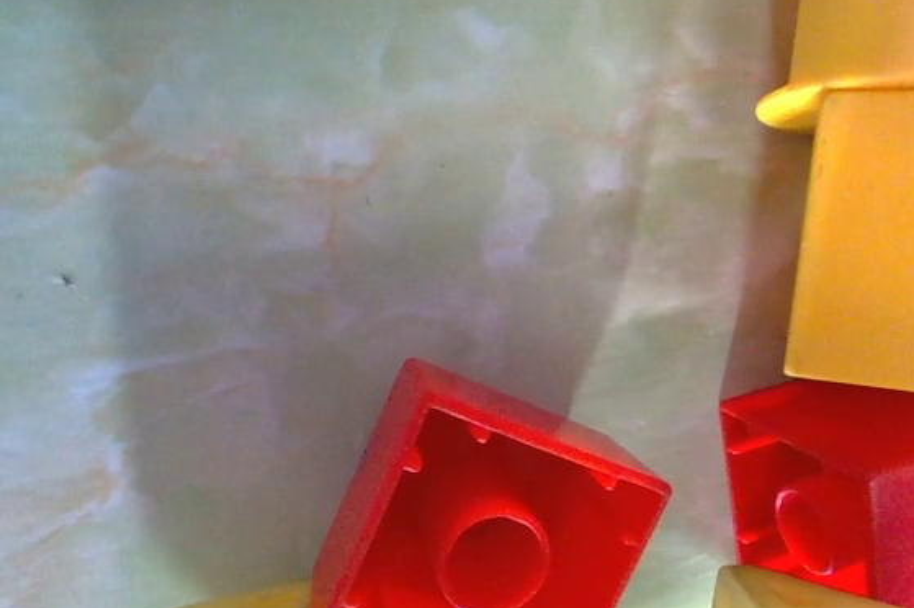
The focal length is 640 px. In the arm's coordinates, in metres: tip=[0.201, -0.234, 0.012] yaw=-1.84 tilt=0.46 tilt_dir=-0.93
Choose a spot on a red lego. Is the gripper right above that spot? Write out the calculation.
Red lego: pixel (416, 602)
Spot straight below the gripper: (530, 556)
Offset right in the picture ~ -0.018 m
Offset up in the picture ~ 0.002 m
Picture right, in the arm's axes = (cos(yaw), sin(yaw)) = (cos(-1.84), sin(-1.84)) = (-0.266, -0.964)
Picture up, in the arm's axes = (-sin(yaw), cos(yaw)) = (0.964, -0.266)
Move = offset right * picture right + offset up * picture up = -0.018 * (-0.266, -0.964) + 0.002 * (0.964, -0.266) = (0.007, 0.017) m
New position = tip + move = (0.201, -0.234) + (0.007, 0.017) = (0.208, -0.217) m
Distance to move = sqrt(0.007**2 + 0.017**2) = 0.018 m
Lined up (within 0.02 m)? 0.018 < 0.02, so yes
